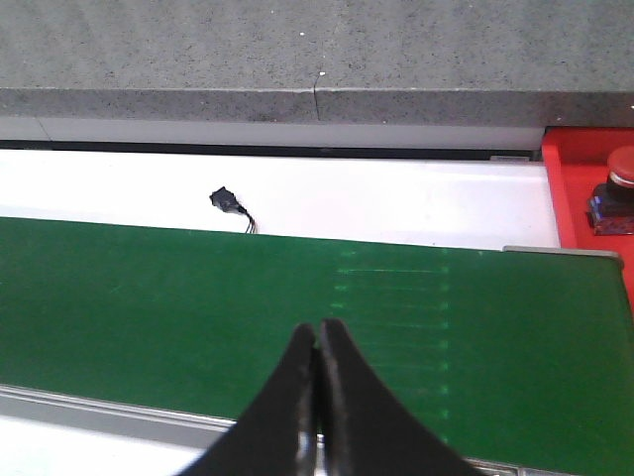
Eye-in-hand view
the red button forward separation from fingertips along the gripper's axis: 28.7 cm.
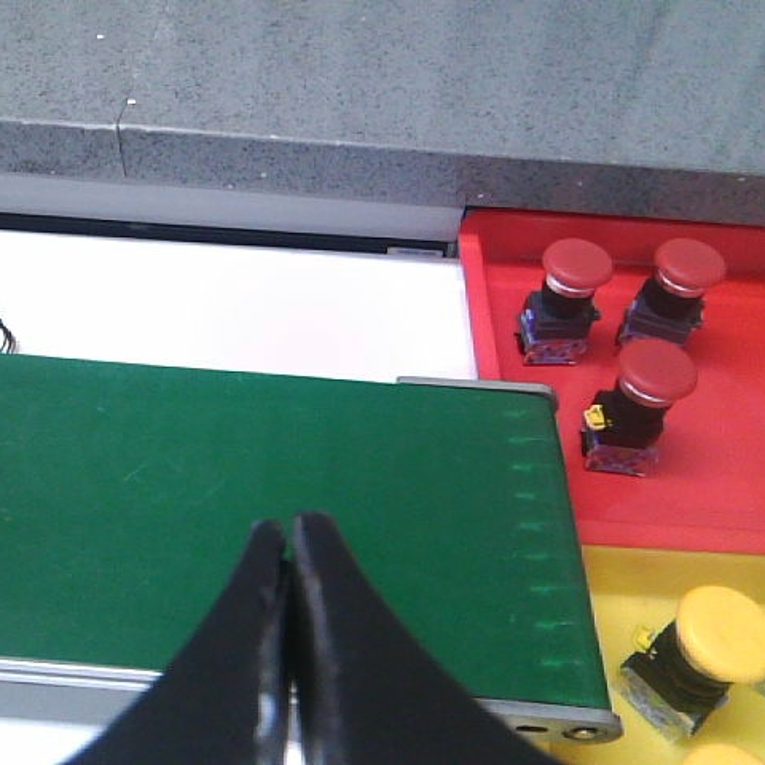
the red tray at (719, 494) forward separation from fingertips along the gripper's axis: 28.1 cm.
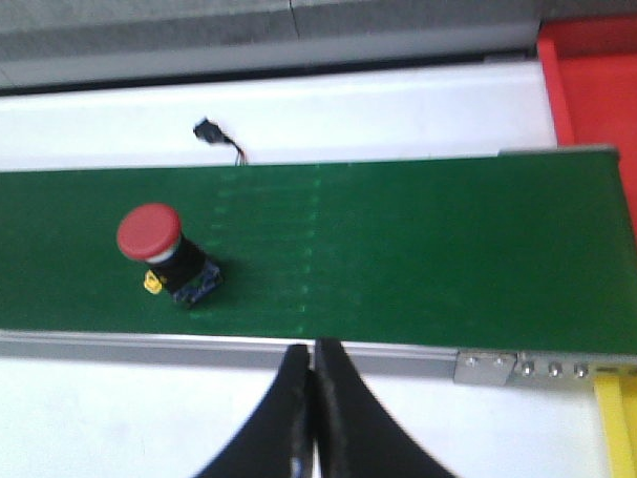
the green conveyor belt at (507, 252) forward separation from fingertips along the gripper's axis: 21.0 cm.
